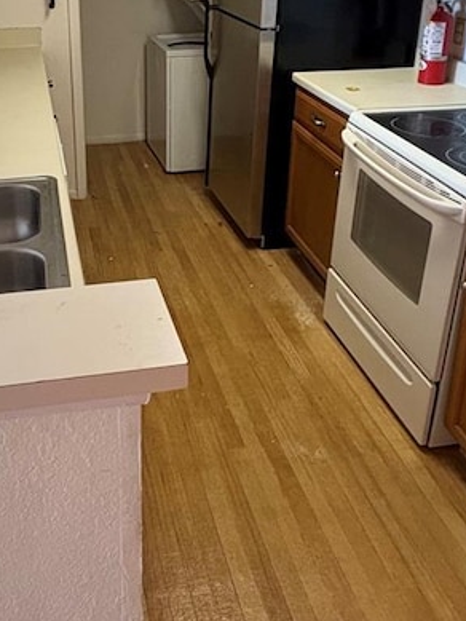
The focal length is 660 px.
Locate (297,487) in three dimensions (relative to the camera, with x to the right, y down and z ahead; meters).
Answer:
(0.17, 0.49, 2.11)

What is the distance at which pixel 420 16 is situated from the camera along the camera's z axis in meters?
2.93

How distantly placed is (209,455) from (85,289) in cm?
130

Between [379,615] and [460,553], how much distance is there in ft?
1.04

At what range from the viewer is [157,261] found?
3.17 m

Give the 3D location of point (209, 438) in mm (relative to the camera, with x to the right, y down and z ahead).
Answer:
(-86, 385, 2244)

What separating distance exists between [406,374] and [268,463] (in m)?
0.52

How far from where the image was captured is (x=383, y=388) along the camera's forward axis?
7.98 feet

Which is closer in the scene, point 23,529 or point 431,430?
point 23,529

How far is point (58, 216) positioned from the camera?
1.52 metres

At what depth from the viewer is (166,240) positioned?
3361mm

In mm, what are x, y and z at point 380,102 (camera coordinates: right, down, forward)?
(554, -785, 2458)

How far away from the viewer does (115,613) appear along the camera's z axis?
3.64ft

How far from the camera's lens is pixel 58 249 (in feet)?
4.64

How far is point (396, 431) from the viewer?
7.67 feet

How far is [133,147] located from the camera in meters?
4.50

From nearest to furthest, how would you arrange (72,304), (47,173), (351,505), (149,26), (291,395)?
1. (72,304)
2. (47,173)
3. (351,505)
4. (291,395)
5. (149,26)

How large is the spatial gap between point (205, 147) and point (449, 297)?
7.82 ft

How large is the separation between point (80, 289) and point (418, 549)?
1.38m

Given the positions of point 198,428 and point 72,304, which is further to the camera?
point 198,428

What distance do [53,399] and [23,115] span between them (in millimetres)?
1631

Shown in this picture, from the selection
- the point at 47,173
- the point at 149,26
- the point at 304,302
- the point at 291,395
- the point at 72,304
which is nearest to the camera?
the point at 72,304

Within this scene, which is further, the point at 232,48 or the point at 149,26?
the point at 149,26
